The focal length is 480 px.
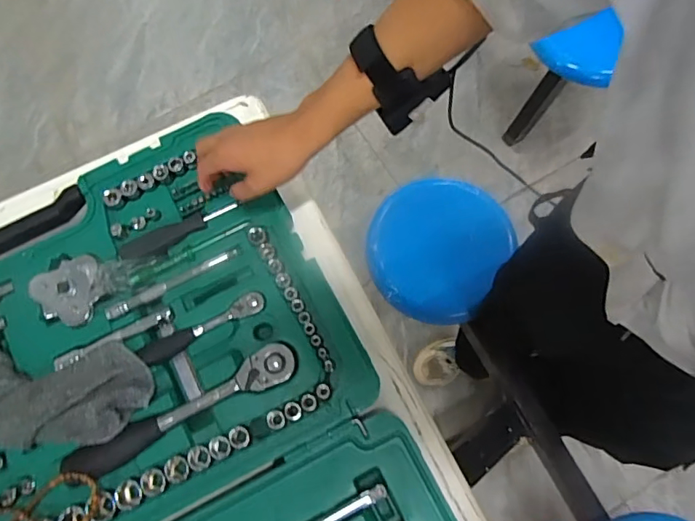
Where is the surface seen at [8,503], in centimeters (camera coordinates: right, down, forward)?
(-33.1, 23.7, 44.9)

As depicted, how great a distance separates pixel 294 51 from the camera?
1572 mm

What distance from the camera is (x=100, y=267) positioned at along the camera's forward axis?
1.655ft

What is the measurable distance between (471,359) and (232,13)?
1330 mm

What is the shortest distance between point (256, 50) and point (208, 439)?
141.7 cm

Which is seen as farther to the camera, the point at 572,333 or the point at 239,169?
the point at 572,333

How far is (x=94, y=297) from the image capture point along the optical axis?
0.503 metres

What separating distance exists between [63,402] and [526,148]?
1374mm

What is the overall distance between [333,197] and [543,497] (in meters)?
0.921

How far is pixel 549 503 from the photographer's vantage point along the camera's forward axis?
1.156 m

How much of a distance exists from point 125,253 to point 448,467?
0.414m

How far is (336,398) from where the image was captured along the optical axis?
473mm

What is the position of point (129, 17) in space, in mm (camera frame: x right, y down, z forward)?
(-742, -823, 1618)

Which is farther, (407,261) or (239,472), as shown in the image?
(407,261)

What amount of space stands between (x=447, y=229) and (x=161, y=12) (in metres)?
1.322

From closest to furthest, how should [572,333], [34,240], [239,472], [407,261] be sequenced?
[239,472]
[34,240]
[572,333]
[407,261]

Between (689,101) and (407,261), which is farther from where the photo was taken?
(407,261)

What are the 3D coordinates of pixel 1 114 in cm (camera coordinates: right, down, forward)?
(-109.8, -46.2, 148.8)

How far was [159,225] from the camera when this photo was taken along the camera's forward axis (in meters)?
0.530

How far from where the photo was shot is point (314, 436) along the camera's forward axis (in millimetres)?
463

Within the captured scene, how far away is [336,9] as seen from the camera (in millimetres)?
1605

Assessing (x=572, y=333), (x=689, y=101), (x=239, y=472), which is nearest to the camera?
(x=689, y=101)

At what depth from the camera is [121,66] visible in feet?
5.123
